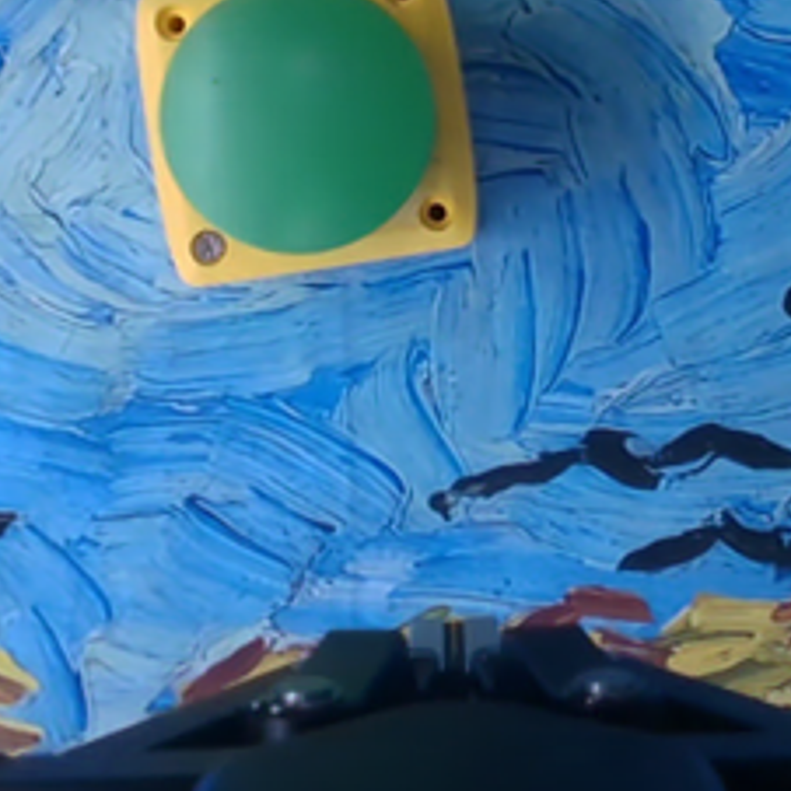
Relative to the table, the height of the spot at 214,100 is nine centimetres.
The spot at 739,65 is zero centimetres above the table.
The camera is forty-three centimetres above the table.
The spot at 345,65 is nine centimetres above the table.
